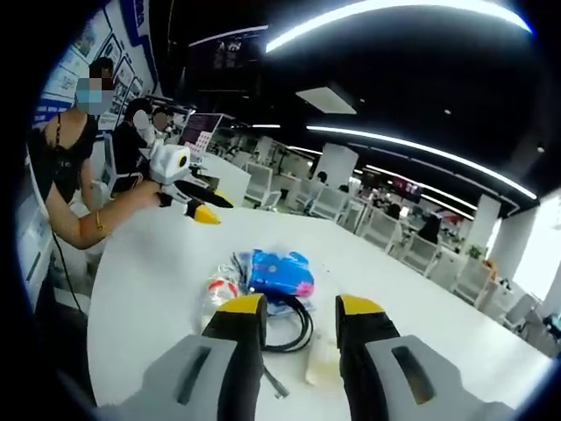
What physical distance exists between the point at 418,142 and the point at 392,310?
4.08 meters

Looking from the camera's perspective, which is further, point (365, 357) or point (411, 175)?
point (411, 175)

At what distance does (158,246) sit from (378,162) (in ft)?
17.01

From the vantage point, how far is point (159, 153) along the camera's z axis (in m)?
0.26

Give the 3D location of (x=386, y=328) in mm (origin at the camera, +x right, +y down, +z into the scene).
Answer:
(42, 53, 67)

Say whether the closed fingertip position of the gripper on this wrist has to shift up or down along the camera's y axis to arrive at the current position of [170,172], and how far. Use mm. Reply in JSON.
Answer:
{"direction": "up", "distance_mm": 130}

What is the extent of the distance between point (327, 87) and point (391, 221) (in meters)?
2.37

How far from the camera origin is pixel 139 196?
0.26 meters

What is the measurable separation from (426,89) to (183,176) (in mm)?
2872

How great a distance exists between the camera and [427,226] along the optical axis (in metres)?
2.10

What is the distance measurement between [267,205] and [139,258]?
2.44 m

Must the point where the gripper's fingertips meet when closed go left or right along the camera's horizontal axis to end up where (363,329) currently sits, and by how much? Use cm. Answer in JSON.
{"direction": "right", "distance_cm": 2.0}

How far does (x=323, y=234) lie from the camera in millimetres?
951

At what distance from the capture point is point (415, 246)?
2.19 m

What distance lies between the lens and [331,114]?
3921mm

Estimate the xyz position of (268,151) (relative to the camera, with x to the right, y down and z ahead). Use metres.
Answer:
(-0.737, -1.754, 4.984)

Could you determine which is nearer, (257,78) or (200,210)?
(200,210)

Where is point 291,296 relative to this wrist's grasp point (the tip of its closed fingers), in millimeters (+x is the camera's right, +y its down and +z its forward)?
(-18, 102, 204)

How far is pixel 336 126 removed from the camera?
4350mm

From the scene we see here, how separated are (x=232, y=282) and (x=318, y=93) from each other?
3.55 m

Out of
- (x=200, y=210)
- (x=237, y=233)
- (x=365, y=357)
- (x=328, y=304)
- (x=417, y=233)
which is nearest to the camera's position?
(x=365, y=357)

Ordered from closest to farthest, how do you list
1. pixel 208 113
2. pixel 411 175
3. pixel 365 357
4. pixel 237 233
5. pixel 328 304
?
pixel 365 357 < pixel 328 304 < pixel 237 233 < pixel 208 113 < pixel 411 175

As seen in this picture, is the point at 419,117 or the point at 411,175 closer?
the point at 419,117

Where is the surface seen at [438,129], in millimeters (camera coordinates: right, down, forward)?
(2538, -1492, 2294)

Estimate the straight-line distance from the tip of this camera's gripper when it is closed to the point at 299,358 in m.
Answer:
0.20

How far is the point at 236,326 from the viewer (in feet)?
0.24

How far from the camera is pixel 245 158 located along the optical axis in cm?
282.6
